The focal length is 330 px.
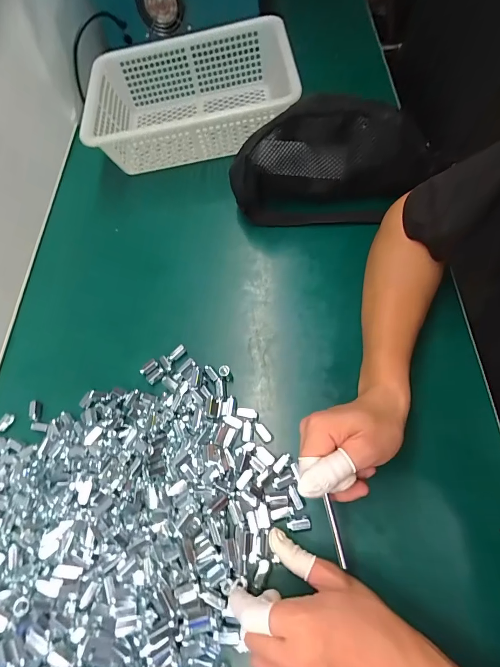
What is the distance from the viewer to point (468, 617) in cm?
27.1

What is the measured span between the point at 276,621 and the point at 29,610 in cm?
22.1

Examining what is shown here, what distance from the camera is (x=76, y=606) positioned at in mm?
288

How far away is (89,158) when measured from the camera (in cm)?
47.7

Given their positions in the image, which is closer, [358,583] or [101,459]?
[358,583]

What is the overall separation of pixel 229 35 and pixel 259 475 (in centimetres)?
66.3

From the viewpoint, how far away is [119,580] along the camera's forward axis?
0.287 meters

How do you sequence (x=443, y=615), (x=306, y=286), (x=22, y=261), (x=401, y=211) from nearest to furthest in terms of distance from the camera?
(x=443, y=615) → (x=401, y=211) → (x=306, y=286) → (x=22, y=261)

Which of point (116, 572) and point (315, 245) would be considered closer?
point (116, 572)

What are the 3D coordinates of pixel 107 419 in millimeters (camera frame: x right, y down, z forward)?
(-160, 96, 374)

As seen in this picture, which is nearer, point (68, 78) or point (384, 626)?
point (384, 626)

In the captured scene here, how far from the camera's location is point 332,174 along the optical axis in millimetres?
426

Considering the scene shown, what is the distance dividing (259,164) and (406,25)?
788mm

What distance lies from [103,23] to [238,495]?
78.6 cm

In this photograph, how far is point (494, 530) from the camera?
0.974 feet

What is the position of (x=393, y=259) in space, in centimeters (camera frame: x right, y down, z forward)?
(14.5, -7.5, 33.9)

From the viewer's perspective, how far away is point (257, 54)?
1.886 feet

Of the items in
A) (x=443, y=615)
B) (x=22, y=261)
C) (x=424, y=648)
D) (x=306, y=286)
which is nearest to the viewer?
(x=424, y=648)

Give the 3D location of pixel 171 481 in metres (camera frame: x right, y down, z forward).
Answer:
(-0.078, 0.146, 0.330)

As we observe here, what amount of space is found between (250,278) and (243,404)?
6.47 inches

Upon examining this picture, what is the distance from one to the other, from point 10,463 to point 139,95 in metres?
0.617

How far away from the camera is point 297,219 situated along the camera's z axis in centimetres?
45.8

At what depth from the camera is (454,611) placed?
10.77 inches
